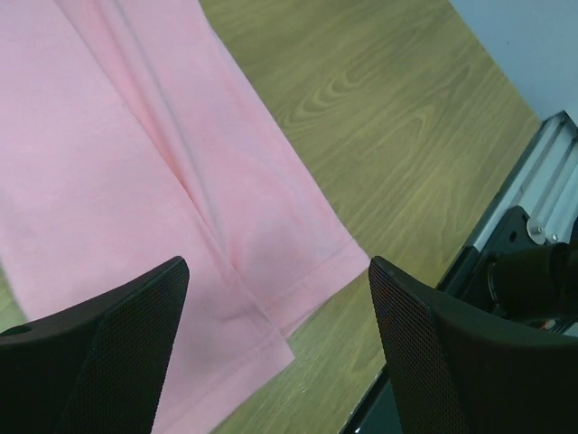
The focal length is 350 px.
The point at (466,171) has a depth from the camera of 369 mm.
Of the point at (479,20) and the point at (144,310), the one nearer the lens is the point at (144,310).
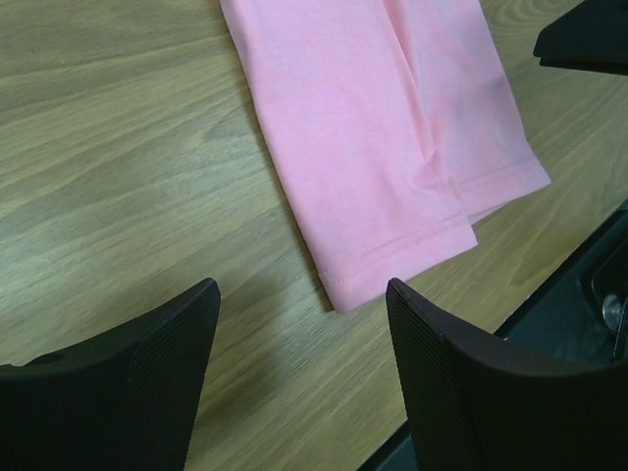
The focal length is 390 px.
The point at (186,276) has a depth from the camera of 171 mm.
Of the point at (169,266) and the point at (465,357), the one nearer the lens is the point at (465,357).
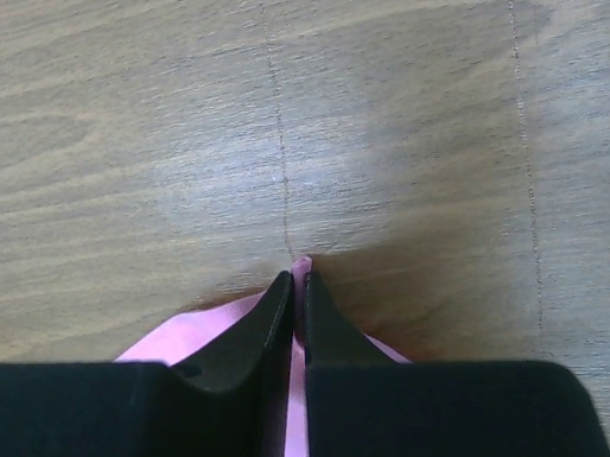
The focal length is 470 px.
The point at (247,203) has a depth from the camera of 154 mm.
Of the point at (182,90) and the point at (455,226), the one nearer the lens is the point at (455,226).
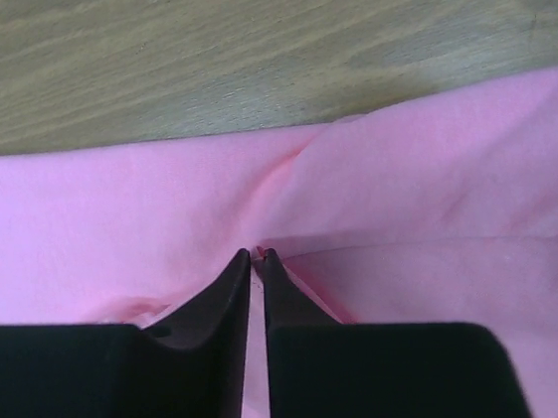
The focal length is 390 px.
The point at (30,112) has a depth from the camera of 188 mm.
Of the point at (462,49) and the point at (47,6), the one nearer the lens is the point at (462,49).
